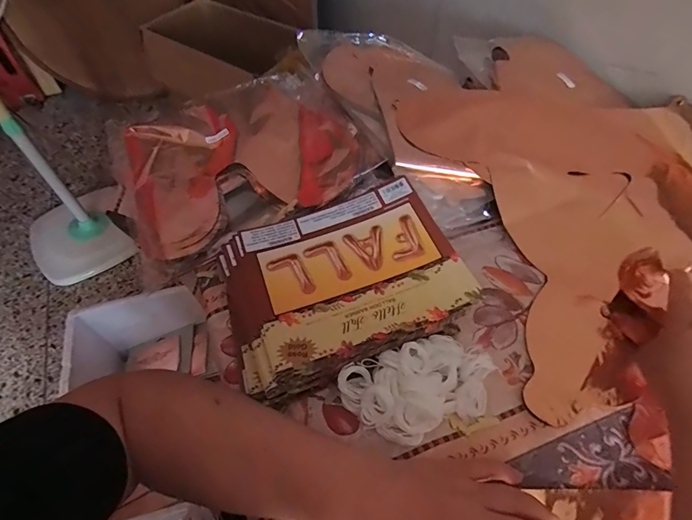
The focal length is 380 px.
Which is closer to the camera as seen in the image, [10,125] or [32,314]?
[10,125]

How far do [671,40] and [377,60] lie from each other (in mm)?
461

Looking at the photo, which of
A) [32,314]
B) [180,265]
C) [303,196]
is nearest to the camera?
[180,265]

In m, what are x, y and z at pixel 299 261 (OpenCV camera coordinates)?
(-0.047, 0.002, 0.385)

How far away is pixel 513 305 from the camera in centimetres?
39.7

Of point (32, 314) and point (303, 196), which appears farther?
point (32, 314)

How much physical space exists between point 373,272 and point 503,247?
16.8 centimetres

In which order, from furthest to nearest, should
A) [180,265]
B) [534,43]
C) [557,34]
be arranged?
1. [557,34]
2. [534,43]
3. [180,265]

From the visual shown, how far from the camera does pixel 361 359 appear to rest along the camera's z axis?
334 mm

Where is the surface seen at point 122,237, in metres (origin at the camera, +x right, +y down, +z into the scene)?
(-0.704, -0.071, 1.210)

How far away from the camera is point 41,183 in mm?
1375

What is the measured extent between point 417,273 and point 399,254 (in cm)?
2.7

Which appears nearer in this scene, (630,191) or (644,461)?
(644,461)

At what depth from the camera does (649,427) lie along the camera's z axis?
0.328 m

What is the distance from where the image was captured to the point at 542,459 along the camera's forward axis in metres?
0.315

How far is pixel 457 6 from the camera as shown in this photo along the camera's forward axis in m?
0.781

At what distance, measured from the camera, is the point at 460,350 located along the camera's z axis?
0.348m

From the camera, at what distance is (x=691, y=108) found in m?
0.460

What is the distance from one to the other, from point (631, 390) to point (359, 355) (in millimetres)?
245

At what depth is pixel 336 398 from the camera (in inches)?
13.51

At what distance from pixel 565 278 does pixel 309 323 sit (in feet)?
0.909

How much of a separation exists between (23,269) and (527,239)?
1.397m

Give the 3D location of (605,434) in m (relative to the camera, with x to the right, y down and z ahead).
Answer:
(0.219, 0.147, 0.325)
